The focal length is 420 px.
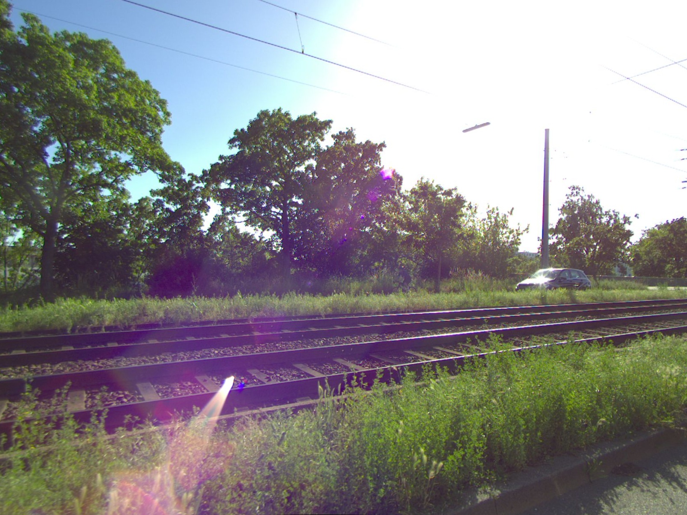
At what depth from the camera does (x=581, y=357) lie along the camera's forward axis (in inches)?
201

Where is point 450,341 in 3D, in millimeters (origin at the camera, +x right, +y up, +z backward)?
(1937, -1472, -7764)

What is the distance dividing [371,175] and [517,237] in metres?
20.4

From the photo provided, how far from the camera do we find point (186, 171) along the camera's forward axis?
25.1 meters

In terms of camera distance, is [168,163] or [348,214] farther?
[348,214]

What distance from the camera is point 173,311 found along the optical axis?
9179 millimetres

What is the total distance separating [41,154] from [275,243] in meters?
15.9

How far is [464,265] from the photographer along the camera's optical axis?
3532cm

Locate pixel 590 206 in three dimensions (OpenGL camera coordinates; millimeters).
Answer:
(46170, 9251, -81554)

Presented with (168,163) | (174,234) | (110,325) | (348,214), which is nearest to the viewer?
(110,325)

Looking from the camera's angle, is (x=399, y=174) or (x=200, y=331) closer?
(x=200, y=331)

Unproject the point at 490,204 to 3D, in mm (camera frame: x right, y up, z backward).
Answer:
(12976, 4450, -37938)

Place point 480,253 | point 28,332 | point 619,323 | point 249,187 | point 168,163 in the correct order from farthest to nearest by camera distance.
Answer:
1. point 480,253
2. point 249,187
3. point 168,163
4. point 619,323
5. point 28,332

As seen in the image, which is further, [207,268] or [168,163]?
[168,163]

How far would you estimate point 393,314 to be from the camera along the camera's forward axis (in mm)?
11116

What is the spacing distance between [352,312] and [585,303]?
395 inches

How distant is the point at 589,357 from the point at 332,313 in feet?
22.5

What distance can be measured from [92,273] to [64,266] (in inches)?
49.6

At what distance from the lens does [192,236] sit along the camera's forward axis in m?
24.2

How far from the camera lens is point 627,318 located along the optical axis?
11.6 m

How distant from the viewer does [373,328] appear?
8.85 meters

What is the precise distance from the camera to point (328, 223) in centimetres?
2795

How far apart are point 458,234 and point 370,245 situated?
24.0ft
